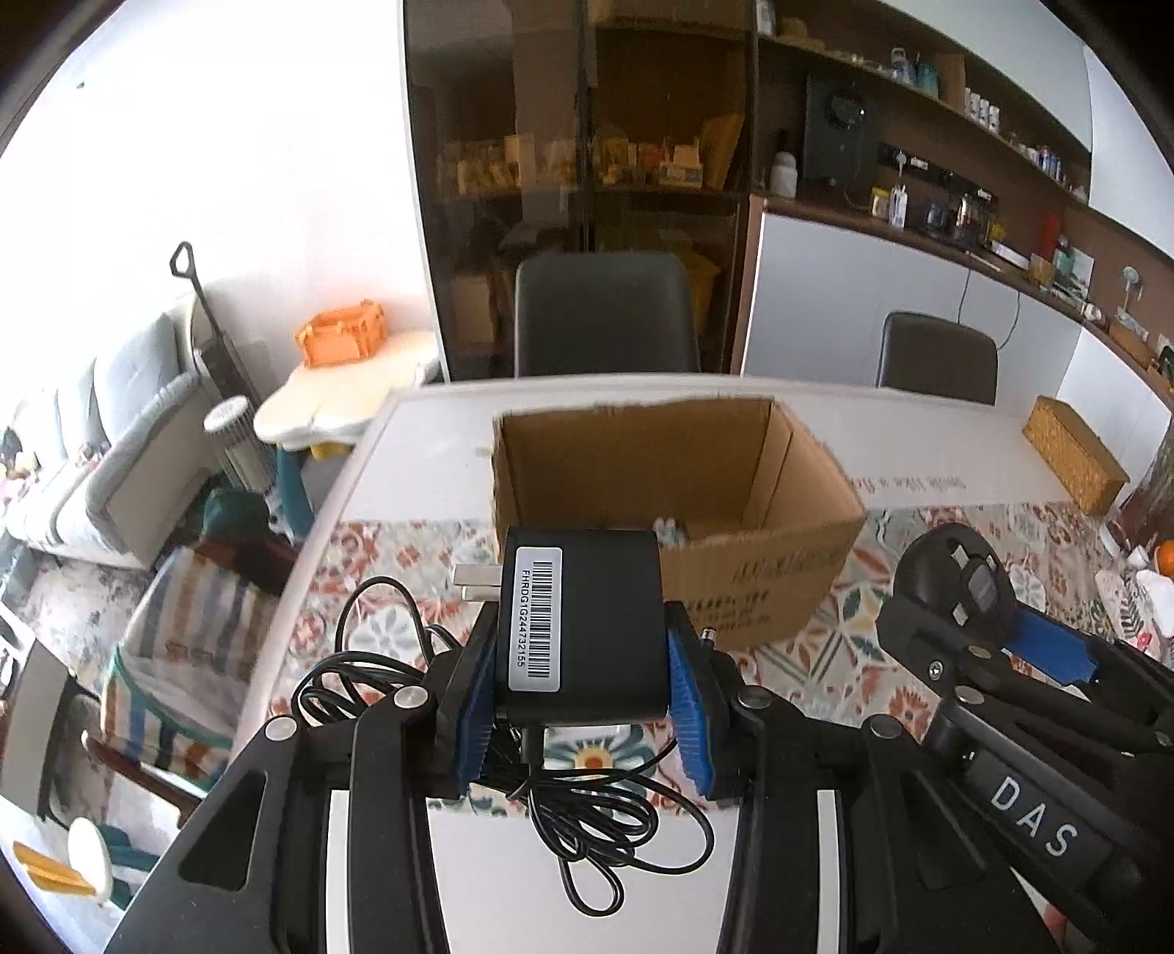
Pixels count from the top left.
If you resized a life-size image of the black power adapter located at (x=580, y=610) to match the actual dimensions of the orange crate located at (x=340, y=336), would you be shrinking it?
No.
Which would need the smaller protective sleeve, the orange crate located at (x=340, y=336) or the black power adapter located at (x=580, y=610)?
The black power adapter.
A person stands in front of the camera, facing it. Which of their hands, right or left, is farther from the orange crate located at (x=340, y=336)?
Left.
